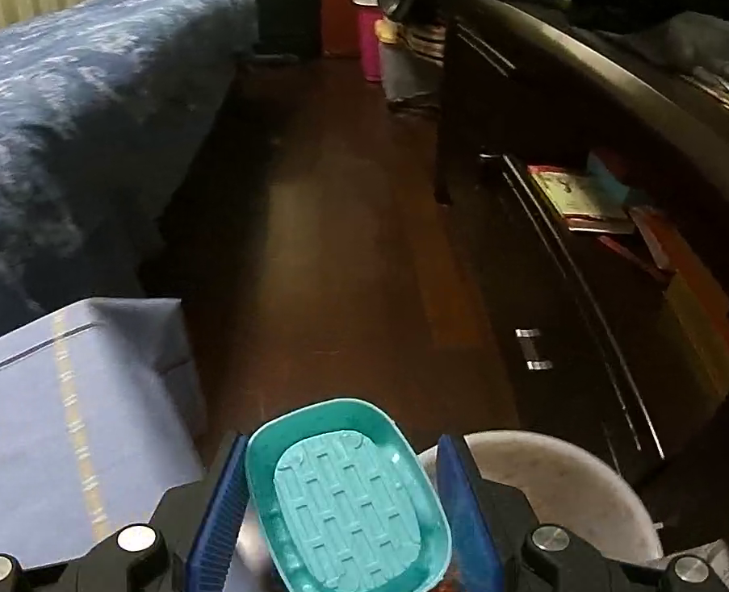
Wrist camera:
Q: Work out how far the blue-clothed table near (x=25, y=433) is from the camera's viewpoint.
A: 23.5 cm
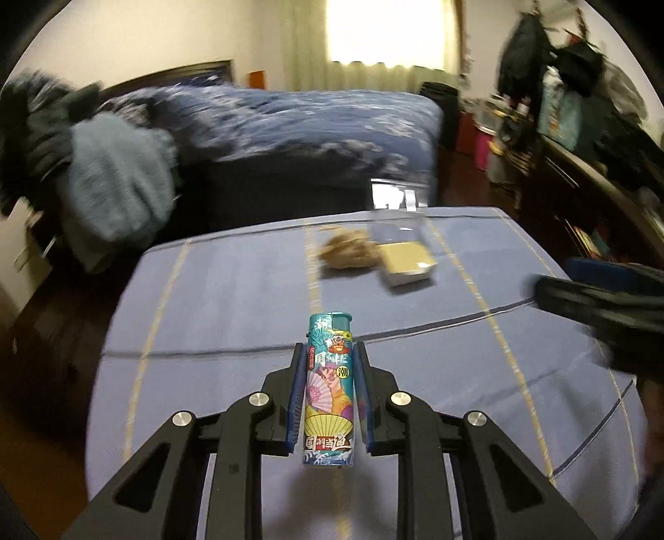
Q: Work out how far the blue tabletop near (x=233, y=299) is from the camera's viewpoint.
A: 22.5 cm
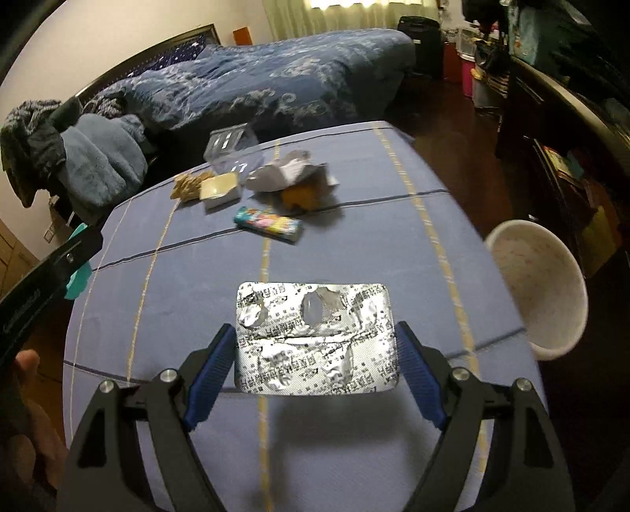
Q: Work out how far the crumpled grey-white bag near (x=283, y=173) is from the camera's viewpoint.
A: 21.8 cm
